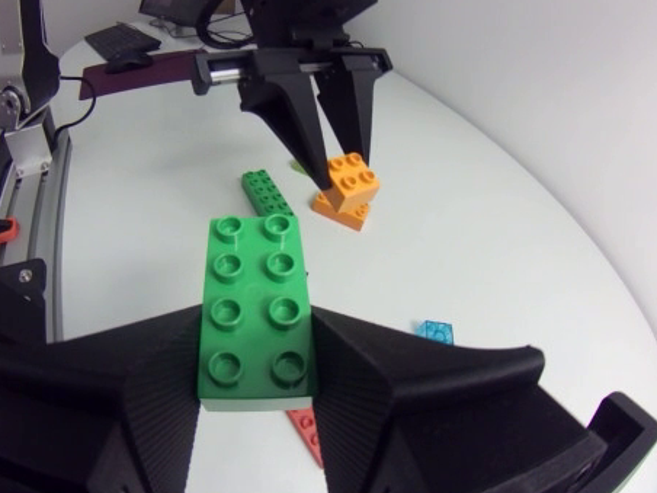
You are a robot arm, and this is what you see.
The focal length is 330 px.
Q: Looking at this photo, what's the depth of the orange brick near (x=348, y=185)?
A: 0.207 m
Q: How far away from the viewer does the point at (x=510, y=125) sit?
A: 0.680 m
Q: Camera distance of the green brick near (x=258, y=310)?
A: 0.097 m
